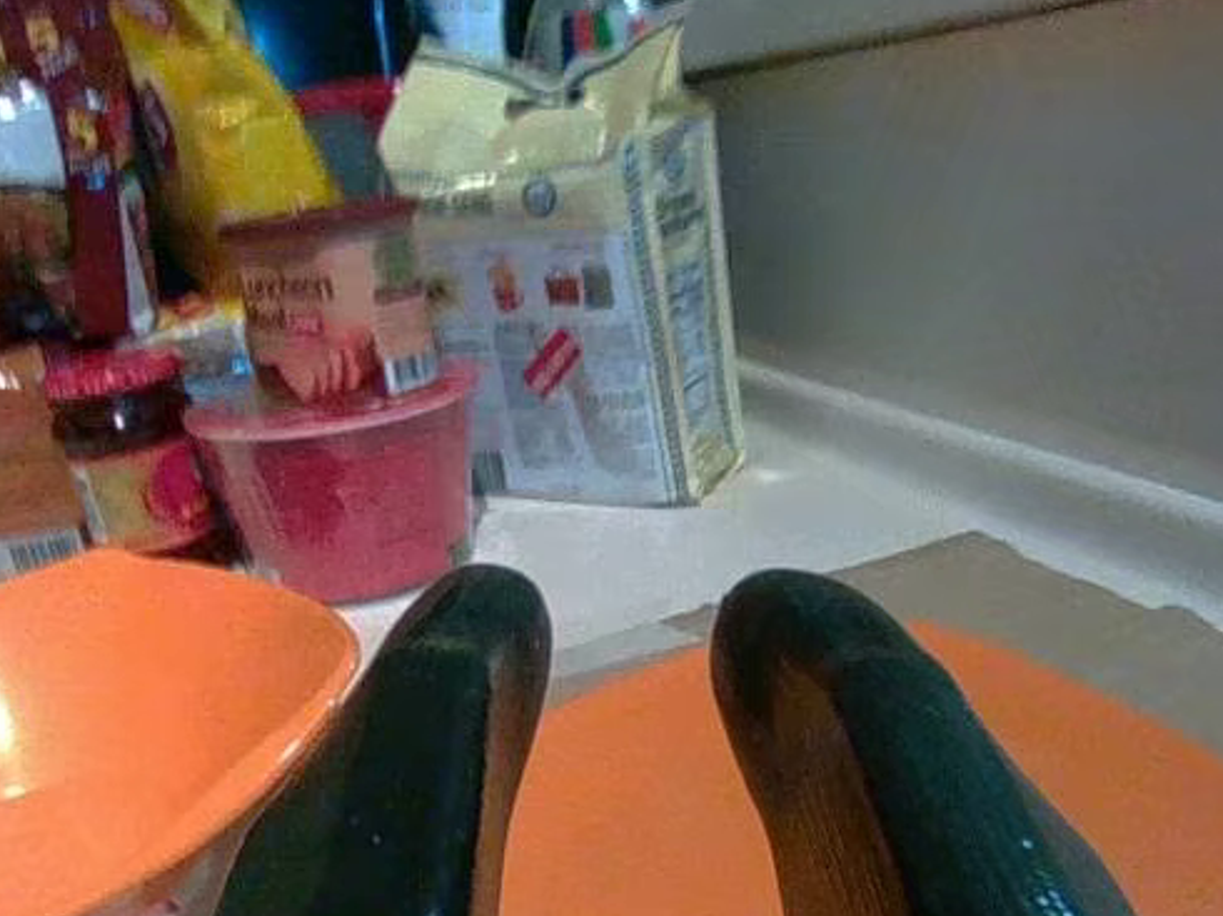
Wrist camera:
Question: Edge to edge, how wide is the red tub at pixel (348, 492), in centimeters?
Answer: About 10.1 centimeters across.

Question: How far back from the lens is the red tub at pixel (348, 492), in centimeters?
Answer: Approximately 41.3 centimeters.

